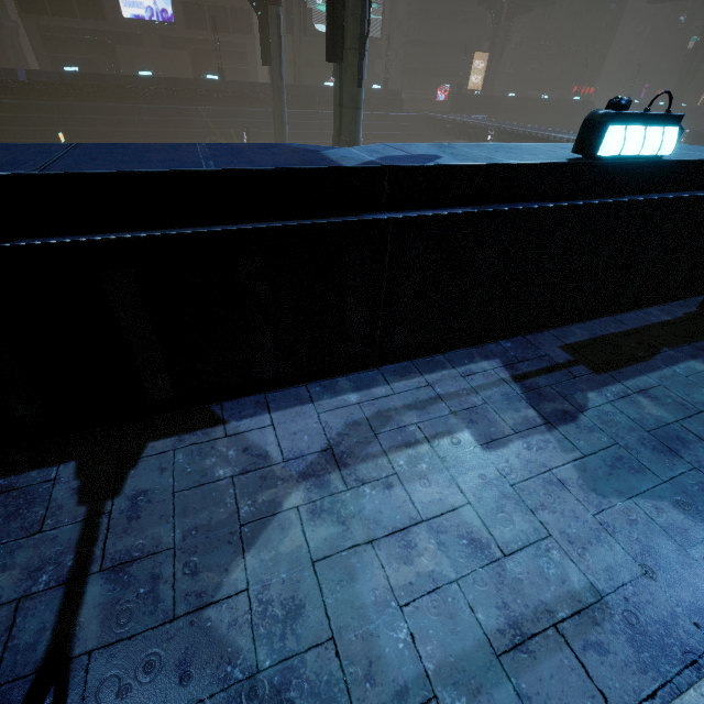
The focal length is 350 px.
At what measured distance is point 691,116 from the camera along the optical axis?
193 ft

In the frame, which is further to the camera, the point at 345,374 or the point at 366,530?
the point at 345,374

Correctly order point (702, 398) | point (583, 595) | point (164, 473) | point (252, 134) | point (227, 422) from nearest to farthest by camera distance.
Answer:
point (583, 595) < point (164, 473) < point (227, 422) < point (702, 398) < point (252, 134)

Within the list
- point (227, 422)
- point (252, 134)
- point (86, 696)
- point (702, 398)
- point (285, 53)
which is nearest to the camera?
point (86, 696)

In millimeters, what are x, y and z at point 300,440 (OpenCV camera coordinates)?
(-450, 779, 3096)

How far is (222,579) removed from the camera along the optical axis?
2217mm

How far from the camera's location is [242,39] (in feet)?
144

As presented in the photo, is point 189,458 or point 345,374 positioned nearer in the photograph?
point 189,458

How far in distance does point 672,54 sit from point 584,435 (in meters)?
114

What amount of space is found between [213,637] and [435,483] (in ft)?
5.78

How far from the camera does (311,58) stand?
44.9 metres

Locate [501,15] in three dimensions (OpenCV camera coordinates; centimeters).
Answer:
(1800, -4057, 4250)

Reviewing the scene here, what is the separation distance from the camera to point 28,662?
1.87m

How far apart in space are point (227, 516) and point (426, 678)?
1.56 metres

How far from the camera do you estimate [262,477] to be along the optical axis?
2.79 m

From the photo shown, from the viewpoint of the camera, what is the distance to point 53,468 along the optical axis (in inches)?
109

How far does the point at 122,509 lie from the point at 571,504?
336 cm

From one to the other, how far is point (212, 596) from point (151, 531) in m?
0.65

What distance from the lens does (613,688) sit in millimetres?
1899

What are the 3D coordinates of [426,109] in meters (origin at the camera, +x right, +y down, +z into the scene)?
(10.06, -32.86, 47.69)

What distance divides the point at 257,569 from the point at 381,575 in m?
0.80

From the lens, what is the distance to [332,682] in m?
1.86

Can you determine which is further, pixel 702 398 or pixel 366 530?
pixel 702 398
